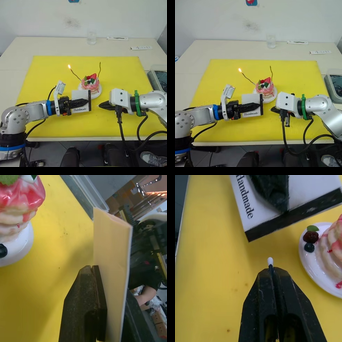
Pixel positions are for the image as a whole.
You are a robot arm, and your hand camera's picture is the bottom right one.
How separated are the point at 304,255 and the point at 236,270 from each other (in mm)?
93

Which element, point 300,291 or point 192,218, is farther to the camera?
point 192,218

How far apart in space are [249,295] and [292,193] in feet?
0.283

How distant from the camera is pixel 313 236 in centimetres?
18.4

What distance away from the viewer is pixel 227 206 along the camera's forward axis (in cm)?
20.7

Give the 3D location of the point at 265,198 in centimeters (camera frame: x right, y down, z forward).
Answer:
(0.6, -5.0, 11.3)

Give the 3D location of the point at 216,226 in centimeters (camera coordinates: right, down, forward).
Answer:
(-5.8, -4.4, 18.7)

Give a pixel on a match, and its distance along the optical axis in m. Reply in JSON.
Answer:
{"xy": [270, 262], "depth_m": 0.107}

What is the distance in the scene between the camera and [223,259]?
16.8 centimetres

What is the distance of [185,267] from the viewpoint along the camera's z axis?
0.513ft

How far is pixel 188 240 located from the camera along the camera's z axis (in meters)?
0.173

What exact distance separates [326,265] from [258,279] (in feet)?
0.409

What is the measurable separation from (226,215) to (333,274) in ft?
0.544

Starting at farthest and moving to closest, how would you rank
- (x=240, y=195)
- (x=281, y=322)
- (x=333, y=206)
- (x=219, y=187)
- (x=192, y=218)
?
(x=219, y=187) → (x=192, y=218) → (x=240, y=195) → (x=333, y=206) → (x=281, y=322)

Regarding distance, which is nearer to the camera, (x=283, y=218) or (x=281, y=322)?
(x=281, y=322)

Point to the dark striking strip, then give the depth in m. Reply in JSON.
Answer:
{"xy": [296, 215], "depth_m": 0.107}

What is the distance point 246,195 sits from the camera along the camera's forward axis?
0.422 feet

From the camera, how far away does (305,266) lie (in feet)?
0.576

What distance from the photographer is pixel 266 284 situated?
72 millimetres
